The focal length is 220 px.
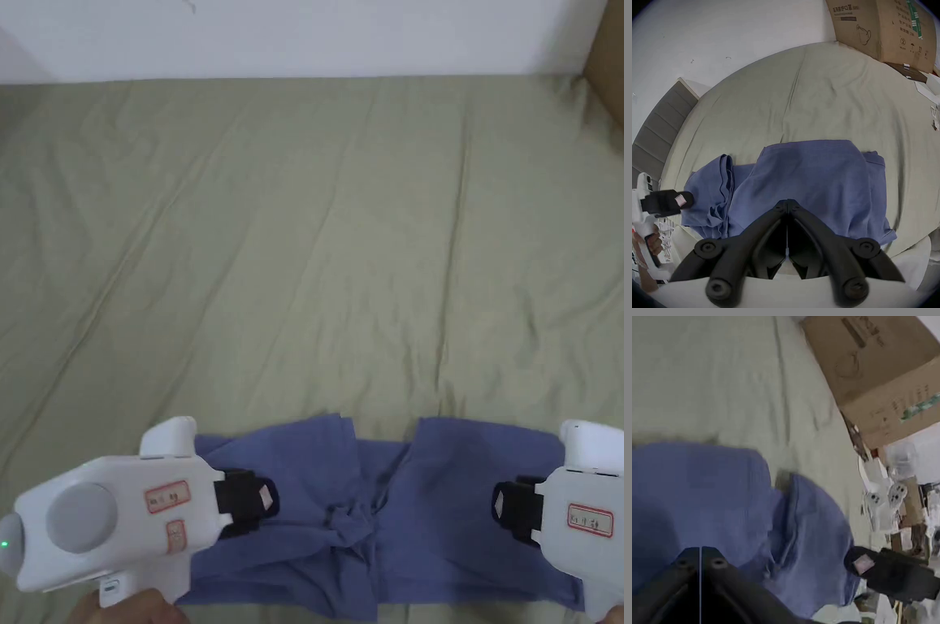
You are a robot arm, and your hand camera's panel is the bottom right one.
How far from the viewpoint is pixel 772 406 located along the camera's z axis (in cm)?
33.6

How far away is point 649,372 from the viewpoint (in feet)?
0.523

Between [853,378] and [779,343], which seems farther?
[853,378]

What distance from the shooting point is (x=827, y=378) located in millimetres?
883

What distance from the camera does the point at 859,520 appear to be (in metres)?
0.583

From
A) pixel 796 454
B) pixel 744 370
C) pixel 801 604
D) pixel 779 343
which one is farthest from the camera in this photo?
pixel 779 343

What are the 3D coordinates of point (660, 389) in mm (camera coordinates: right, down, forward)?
(-108, -74, 165)

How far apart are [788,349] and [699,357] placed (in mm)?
398

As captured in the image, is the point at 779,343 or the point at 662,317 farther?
the point at 779,343

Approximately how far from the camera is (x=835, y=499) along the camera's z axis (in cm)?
44.6

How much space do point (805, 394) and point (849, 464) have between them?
0.788 feet

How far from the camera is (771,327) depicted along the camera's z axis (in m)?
0.531

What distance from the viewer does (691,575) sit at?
0.076 metres

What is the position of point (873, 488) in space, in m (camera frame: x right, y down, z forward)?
(0.329, 0.070, 0.807)

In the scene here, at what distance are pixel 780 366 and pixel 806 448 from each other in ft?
0.629

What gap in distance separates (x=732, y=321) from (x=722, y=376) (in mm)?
186

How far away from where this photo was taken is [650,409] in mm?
151

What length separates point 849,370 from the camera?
836 mm

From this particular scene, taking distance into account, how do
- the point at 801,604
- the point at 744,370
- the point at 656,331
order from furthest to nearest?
the point at 744,370 → the point at 801,604 → the point at 656,331

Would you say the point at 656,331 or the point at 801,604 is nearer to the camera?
the point at 656,331

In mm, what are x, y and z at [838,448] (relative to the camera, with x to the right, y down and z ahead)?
(138, -53, 582)

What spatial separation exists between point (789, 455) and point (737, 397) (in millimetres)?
112

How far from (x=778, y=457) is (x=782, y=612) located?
24.1cm
